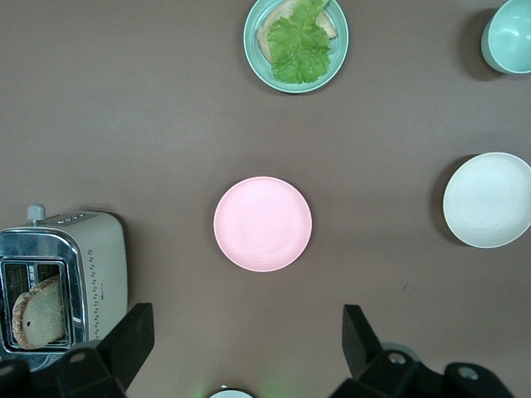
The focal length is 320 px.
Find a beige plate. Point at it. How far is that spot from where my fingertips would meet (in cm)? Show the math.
Where the fingertips would meet: pixel (247, 324), depth ≈ 16.4 cm
Beige plate: pixel (490, 200), depth ≈ 65.4 cm
Forward = object depth - fingertip depth = 65.4 - 16.4 = 49.0 cm
Right of the fingertips ≈ 46.7 cm
Down from the fingertips ≈ -6.7 cm
Total distance = sqrt(forward^2 + right^2 + down^2) = sqrt(49.0^2 + 46.7^2 + (-6.7)^2) = 68.0 cm
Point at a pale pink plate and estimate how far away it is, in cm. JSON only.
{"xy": [263, 224], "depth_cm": 67.2}
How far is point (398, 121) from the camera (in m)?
0.641
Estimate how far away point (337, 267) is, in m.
0.689
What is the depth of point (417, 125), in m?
0.643
